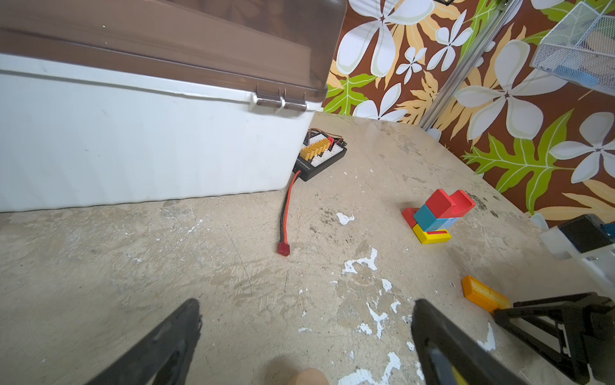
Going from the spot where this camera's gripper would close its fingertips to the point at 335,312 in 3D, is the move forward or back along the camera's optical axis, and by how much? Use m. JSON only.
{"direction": "forward", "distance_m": 0.126}

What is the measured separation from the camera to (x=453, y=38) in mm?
629

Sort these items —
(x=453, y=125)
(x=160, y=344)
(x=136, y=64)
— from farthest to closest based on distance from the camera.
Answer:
1. (x=453, y=125)
2. (x=136, y=64)
3. (x=160, y=344)

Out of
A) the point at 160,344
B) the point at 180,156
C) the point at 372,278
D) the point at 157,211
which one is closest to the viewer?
the point at 160,344

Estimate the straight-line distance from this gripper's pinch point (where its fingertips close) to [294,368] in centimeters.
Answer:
12.1

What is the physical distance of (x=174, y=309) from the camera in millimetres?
179

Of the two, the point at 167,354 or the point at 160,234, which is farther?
the point at 160,234

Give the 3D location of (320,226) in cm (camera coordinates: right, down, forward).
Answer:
(2.0, 4.7, 29.3)

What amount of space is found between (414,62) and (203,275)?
734 mm

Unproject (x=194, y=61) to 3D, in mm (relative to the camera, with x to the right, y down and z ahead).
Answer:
(-82, -89, 159)

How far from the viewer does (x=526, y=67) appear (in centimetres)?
58.4

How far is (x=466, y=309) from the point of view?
27.7 cm

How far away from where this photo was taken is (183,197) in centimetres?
24.6

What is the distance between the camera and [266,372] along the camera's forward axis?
17.0 cm

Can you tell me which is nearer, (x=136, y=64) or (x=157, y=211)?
(x=136, y=64)

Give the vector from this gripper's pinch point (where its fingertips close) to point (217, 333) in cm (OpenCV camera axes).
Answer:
(-7.2, 5.9, 8.3)

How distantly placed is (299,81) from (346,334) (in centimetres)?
23.1

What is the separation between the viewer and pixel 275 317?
0.653 ft

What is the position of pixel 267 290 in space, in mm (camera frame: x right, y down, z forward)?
(-38, 93, 213)

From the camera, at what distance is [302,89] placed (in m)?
0.20

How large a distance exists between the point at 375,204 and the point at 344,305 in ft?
0.61

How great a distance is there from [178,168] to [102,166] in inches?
2.21

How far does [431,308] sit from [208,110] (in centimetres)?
19.8

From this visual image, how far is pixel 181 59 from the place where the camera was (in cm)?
15.5

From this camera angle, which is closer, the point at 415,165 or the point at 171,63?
the point at 171,63

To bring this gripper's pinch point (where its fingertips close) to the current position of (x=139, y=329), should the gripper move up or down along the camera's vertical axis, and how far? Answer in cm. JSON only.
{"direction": "down", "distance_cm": 4.8}

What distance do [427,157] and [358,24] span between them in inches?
14.24
